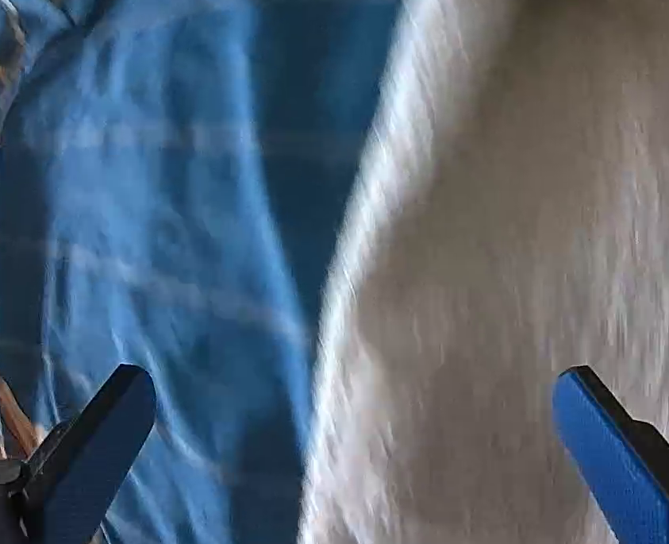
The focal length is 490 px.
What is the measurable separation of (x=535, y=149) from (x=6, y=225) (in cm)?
29.5

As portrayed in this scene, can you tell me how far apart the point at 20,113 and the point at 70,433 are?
27.5 cm

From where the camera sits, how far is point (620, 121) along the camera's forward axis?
0.116 meters

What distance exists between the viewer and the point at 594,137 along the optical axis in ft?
0.390

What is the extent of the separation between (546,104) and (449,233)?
0.047 m

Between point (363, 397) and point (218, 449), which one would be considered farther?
point (218, 449)

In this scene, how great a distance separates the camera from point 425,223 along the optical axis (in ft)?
0.433

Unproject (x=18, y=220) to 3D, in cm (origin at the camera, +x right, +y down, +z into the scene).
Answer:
(-19.4, -2.7, 25.2)

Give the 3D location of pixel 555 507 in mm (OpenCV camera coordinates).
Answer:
(63, 70, 120)

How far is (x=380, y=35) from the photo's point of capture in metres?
0.153

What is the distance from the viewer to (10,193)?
0.845 ft

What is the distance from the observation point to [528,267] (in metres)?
0.125

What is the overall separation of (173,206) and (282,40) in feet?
0.263

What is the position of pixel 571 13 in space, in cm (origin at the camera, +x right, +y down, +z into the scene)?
(7.4, -8.0, 12.3)

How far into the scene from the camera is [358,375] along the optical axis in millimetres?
136

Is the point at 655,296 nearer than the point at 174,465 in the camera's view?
Yes

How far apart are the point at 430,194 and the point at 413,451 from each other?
0.239ft

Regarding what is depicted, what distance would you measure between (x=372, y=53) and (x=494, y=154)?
59 mm

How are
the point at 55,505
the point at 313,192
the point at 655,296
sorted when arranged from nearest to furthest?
the point at 55,505
the point at 655,296
the point at 313,192

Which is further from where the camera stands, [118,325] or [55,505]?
[118,325]

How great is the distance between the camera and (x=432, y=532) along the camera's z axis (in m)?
0.130

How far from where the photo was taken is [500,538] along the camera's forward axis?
12.4 centimetres

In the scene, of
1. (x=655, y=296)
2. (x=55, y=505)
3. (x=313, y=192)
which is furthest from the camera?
(x=313, y=192)
